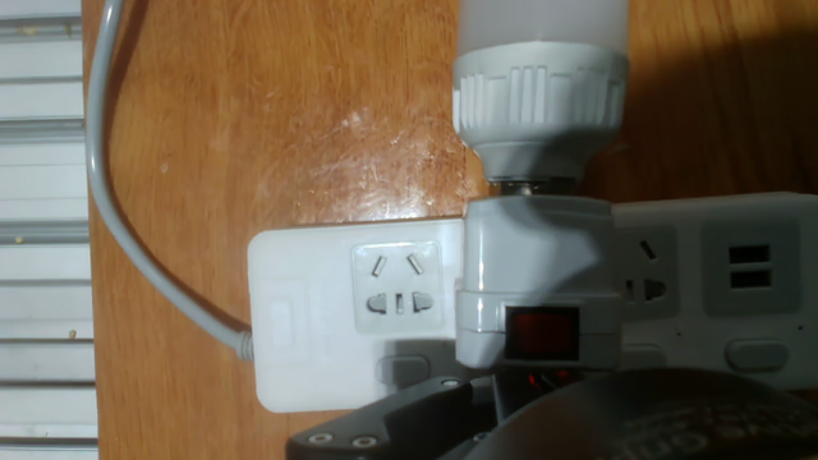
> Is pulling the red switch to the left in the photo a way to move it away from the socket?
no
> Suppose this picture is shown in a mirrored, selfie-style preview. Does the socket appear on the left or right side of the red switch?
right
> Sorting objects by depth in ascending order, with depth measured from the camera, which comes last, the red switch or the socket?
the socket
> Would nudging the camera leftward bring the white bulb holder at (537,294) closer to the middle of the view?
no
